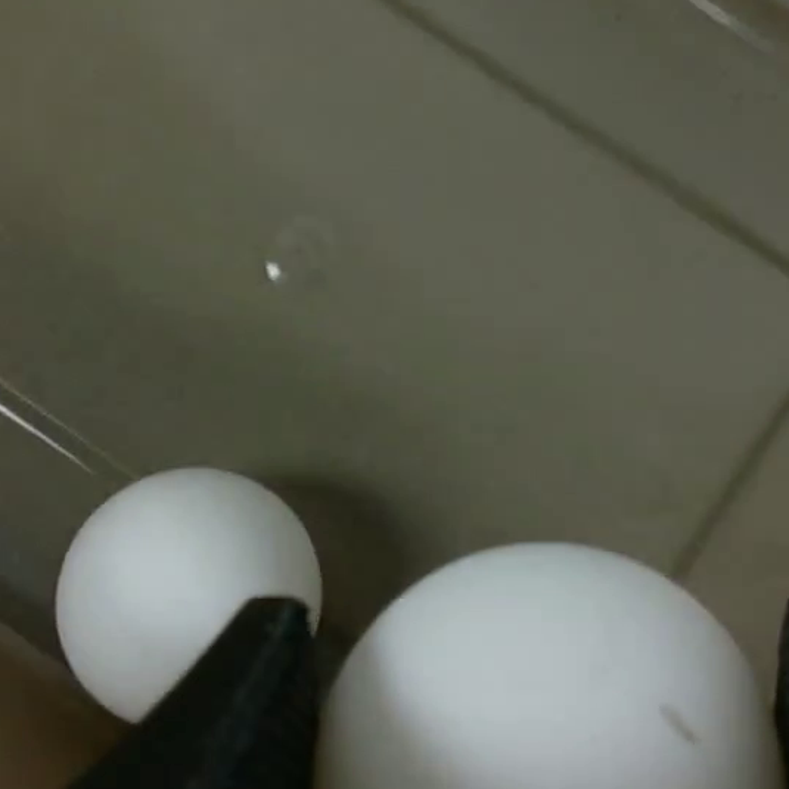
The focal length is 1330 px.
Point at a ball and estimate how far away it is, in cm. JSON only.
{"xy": [546, 723], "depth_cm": 9.8}
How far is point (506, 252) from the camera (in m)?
0.239
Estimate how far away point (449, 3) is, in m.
0.246
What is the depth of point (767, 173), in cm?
24.2
